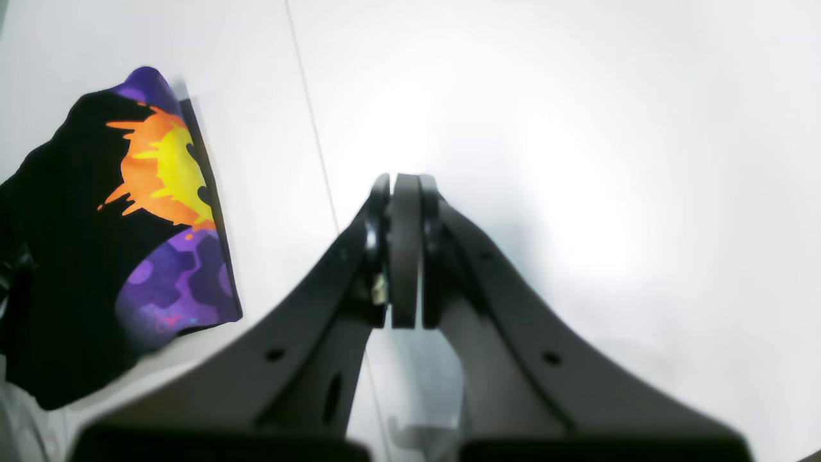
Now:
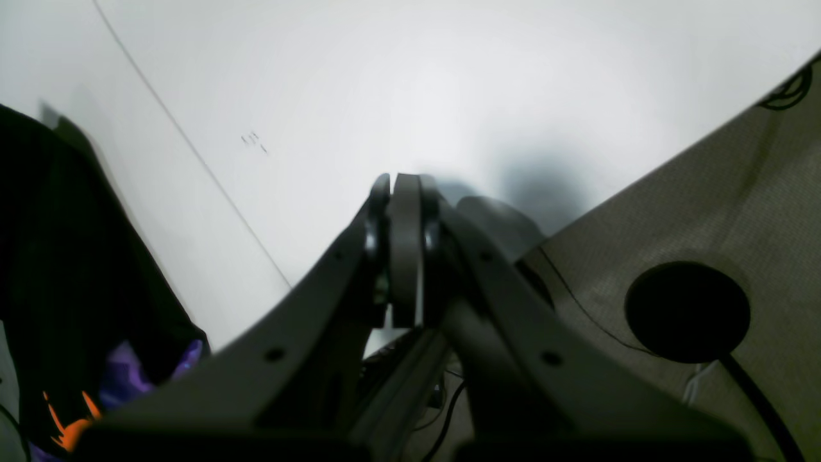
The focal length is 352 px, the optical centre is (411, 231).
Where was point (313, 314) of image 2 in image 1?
on the gripper
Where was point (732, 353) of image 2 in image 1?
out of view
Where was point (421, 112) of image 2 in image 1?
hidden
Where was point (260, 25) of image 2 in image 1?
hidden
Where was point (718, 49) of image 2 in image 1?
[801, 444]
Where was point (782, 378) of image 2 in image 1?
out of view
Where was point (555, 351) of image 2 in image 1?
on the gripper
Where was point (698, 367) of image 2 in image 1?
out of view
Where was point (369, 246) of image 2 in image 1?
on the gripper
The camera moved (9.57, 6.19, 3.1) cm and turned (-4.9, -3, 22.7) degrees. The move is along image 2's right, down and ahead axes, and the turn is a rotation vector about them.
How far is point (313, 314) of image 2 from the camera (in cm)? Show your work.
Same point in image 1: it moves with the camera, so can't triangulate
Estimated depth ≈ 6.6 cm
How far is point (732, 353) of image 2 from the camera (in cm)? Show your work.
Same point in image 1: out of view, so can't triangulate
Estimated depth ≈ 72.7 cm
